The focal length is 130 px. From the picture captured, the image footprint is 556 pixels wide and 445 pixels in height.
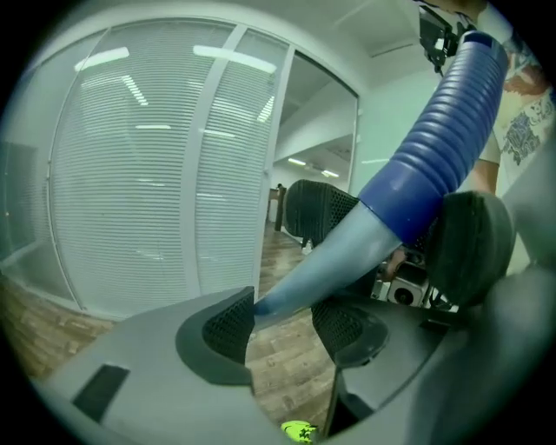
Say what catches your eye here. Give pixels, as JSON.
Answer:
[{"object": "grey shaft", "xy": [334, 256]}]

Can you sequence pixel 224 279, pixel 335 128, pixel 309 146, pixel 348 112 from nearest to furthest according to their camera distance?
pixel 224 279 → pixel 348 112 → pixel 335 128 → pixel 309 146

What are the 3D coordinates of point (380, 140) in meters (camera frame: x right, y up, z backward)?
(0.919, 0.770, -0.944)

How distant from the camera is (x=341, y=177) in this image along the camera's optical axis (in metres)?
4.336

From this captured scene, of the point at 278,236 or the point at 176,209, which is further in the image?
the point at 278,236

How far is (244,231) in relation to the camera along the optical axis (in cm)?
86.2

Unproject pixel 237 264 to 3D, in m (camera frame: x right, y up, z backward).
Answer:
(-0.316, -0.303, -0.890)

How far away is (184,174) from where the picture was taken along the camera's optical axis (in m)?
0.614

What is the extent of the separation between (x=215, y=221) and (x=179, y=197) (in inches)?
9.87

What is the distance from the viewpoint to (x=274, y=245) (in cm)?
288.6

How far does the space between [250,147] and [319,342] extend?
151.9cm

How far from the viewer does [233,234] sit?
829 millimetres

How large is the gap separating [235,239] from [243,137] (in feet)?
2.144

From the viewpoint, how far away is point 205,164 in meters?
0.656

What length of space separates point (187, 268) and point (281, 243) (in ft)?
7.930

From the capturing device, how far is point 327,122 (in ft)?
6.868

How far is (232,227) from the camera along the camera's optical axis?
2.685ft

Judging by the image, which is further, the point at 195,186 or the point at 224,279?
the point at 224,279
